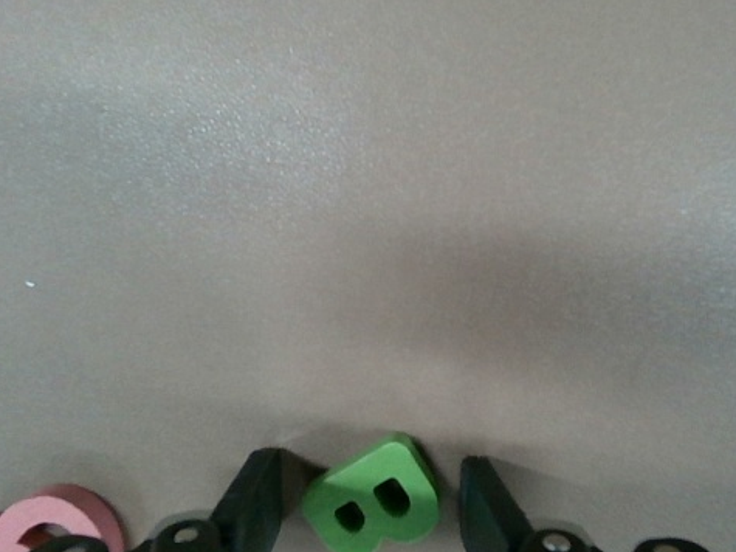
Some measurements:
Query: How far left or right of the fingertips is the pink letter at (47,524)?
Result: 8.8 centimeters to the left
